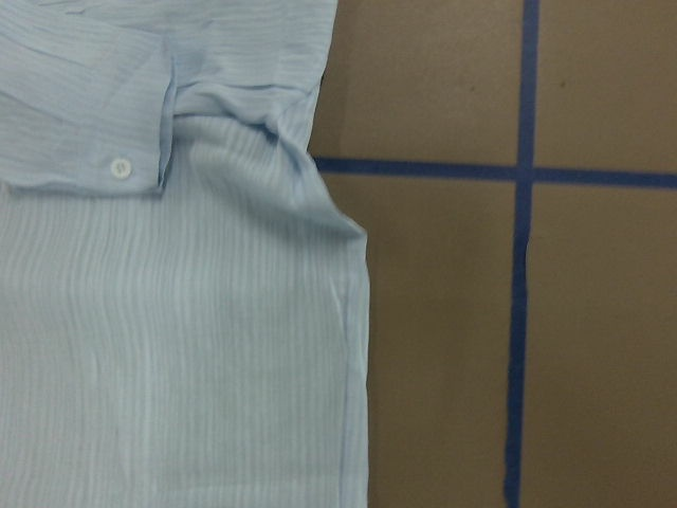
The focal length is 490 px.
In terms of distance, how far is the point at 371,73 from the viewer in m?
0.303

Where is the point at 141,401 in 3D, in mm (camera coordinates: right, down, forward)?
(-121, 91, 297)

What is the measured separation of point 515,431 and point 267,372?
0.151 metres

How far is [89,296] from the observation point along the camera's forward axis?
299mm

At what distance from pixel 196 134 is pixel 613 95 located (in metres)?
0.253

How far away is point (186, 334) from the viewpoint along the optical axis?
297mm

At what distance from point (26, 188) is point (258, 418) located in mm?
203

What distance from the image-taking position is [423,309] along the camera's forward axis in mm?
294

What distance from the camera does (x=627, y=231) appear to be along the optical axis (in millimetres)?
291

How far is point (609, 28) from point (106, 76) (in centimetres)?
31.0

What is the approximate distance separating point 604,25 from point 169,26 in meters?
0.269

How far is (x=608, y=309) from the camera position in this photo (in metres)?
0.289

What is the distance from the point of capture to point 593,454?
0.937 ft

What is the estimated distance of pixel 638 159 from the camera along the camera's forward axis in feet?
0.961

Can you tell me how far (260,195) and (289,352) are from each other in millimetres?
96

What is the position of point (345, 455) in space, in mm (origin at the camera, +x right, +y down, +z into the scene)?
(3, 120, 290)

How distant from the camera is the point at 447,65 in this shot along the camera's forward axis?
30.1cm

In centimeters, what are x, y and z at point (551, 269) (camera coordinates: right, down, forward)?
(12.6, 1.0, 29.2)
